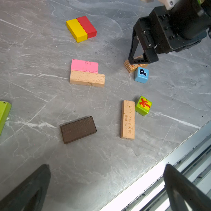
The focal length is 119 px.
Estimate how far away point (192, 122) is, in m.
0.285
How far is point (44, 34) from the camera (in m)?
0.300
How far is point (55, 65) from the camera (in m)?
0.273
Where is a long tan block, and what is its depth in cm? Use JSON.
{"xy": [128, 119], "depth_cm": 24.0}
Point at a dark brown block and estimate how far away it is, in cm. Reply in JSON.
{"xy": [78, 129], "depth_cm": 21.5}
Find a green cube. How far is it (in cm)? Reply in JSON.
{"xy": [143, 105], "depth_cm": 25.4}
